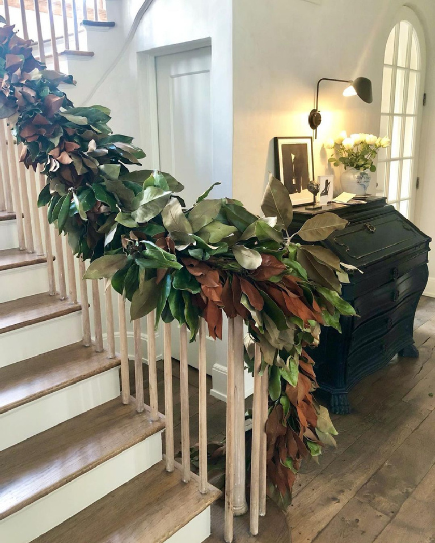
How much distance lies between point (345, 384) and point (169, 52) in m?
2.15

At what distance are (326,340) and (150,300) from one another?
153 cm

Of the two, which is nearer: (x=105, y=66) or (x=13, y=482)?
(x=13, y=482)

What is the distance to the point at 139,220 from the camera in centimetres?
129

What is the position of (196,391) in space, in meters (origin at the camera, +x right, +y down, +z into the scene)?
(-0.13, 0.74, 2.95)

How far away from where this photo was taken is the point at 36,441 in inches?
64.0

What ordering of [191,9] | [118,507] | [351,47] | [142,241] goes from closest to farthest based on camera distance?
[142,241] → [118,507] → [191,9] → [351,47]

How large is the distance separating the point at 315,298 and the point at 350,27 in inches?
93.4

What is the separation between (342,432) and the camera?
2.47 m

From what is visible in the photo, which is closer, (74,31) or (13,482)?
(13,482)

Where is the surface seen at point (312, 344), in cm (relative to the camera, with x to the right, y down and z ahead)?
(30, 24, 153)

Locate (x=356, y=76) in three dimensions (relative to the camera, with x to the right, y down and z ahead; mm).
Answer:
(924, -1296, 3166)

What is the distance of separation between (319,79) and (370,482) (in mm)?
2208

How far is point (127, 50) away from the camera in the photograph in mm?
2861

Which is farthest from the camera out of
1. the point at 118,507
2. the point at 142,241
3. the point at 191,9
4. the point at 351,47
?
the point at 351,47

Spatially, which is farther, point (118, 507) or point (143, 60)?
point (143, 60)

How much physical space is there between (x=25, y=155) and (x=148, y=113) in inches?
61.9

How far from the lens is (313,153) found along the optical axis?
2.95 meters

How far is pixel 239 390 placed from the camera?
1471 millimetres

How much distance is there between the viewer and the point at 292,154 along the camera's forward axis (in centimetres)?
274

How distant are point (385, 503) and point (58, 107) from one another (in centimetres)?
195

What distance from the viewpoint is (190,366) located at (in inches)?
128

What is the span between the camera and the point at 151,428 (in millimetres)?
1681
